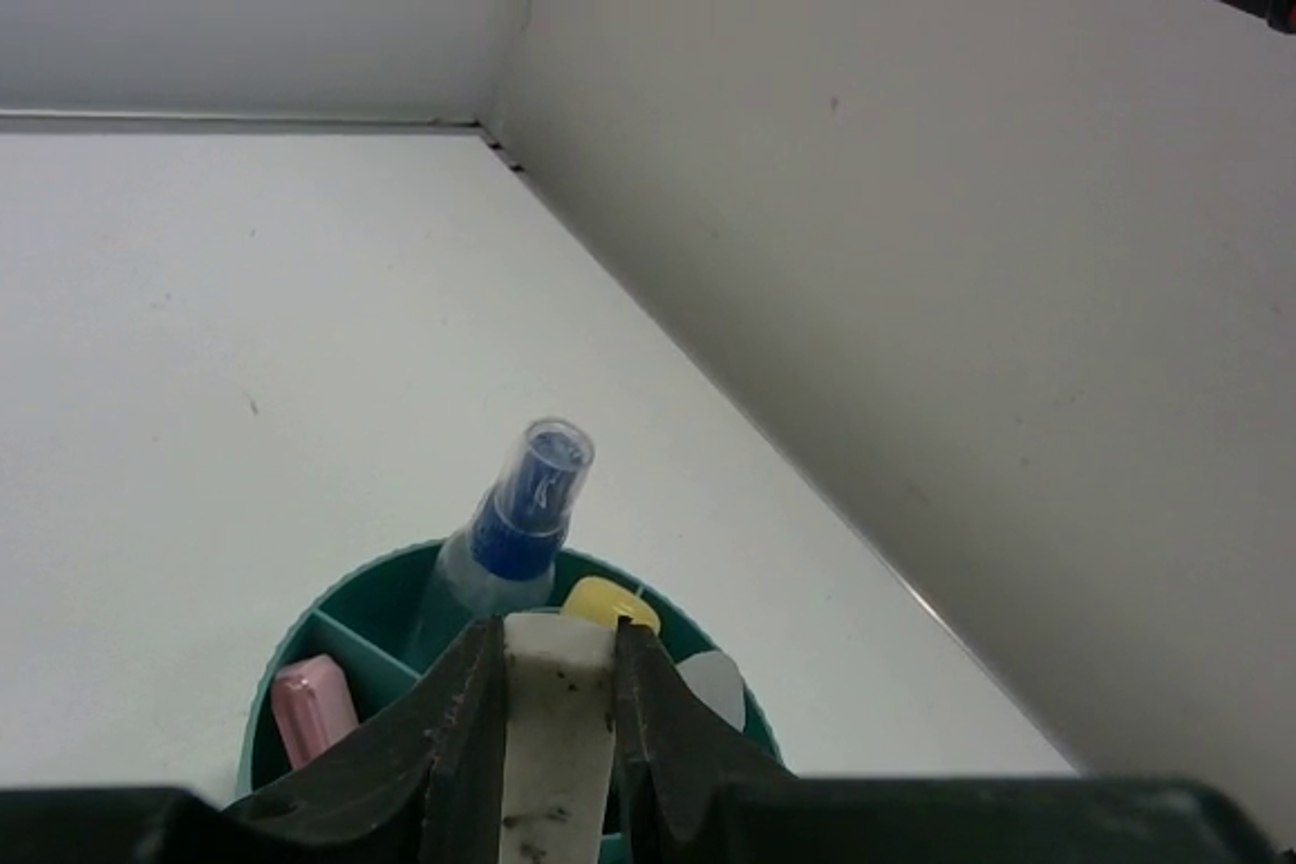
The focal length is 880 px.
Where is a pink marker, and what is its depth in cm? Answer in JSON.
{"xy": [307, 708], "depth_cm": 21.6}
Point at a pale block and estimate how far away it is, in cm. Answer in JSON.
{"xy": [553, 773], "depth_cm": 15.5}
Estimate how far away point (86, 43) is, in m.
0.50
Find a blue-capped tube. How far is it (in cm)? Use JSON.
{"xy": [522, 504], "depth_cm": 21.5}
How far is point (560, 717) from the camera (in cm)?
15.1
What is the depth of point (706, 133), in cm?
58.3
